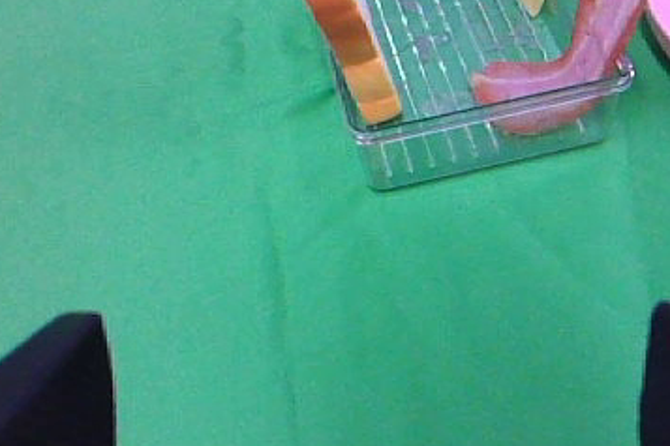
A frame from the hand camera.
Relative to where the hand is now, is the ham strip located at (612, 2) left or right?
Right
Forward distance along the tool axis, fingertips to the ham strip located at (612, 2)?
31.3 cm
